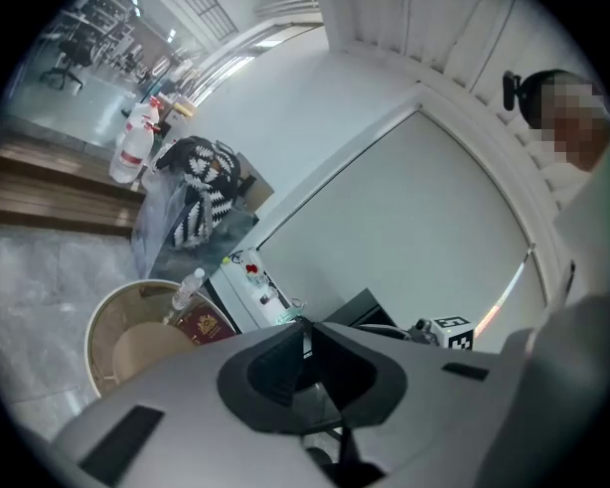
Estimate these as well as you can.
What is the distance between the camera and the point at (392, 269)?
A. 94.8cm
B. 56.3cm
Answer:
A
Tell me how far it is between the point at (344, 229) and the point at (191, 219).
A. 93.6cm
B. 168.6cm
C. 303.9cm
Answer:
A
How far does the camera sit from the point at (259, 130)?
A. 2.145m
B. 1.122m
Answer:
B
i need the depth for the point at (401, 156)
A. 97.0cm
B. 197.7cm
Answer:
A
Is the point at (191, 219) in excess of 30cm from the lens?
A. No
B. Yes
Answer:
B
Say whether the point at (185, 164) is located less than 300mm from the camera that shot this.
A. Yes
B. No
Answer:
B
